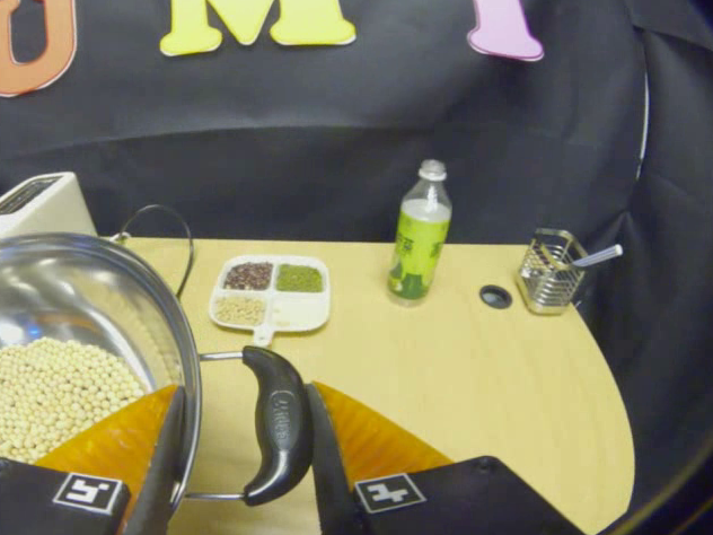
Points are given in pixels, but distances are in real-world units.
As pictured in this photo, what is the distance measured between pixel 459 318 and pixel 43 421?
48.1 cm

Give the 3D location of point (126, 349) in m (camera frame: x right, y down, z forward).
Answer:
(-0.132, 0.059, 0.178)

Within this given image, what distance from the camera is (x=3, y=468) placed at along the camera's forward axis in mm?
43

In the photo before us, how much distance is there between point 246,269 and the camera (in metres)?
0.516

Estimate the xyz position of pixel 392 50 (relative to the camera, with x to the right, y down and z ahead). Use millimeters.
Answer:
(100, -433, 550)

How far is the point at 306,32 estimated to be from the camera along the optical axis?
20.17 inches

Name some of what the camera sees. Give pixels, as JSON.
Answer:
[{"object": "wire-mesh holder", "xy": [549, 272]}]

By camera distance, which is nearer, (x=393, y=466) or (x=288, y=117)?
(x=393, y=466)

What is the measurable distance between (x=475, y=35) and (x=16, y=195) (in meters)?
0.876

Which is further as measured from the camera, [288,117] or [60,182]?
[288,117]

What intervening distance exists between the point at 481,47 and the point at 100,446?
78.7 centimetres

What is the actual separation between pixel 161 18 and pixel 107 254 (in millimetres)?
593

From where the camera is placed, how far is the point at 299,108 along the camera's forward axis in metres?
0.594

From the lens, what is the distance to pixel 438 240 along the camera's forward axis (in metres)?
0.445

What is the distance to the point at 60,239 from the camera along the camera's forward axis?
173mm

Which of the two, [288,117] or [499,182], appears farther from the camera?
[499,182]

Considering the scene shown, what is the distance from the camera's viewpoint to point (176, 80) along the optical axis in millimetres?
515

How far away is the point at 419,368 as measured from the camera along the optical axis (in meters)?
0.418
